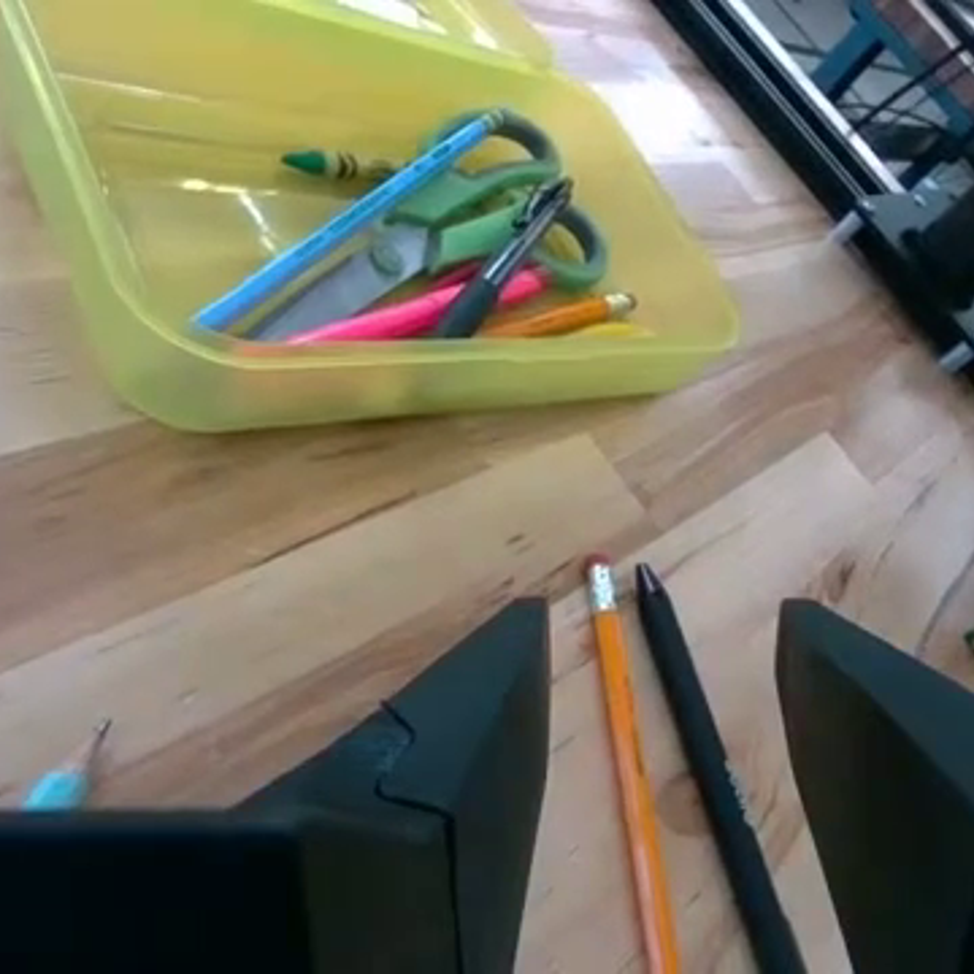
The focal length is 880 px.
> Project the fingertip-to-pink pen at (407, 320) vector onto the approach axis: how long is it?
Options: 16.6 cm | 118.3 cm | 61.5 cm | 31.9 cm
16.6 cm
> Which way is the black pen at (466, 312), left or right of the gripper jaws?
Options: left | right
left
> Is the gripper more to the left than the pink pen at (407, 320) is?
Options: Yes | No
No
> how far ahead along the gripper direction is the black pen at (466, 312)
Options: 4.0 cm | 37.5 cm | 8.5 cm | 17.8 cm
17.8 cm
> How far back from the lens is the orange pencil at (604, 610)?
Options: 16.3 cm | 40.0 cm | 25.5 cm
25.5 cm
> Tell me the sideways distance I'd have to cover to line up with the orange pencil at (604, 610).
0.8 cm left.
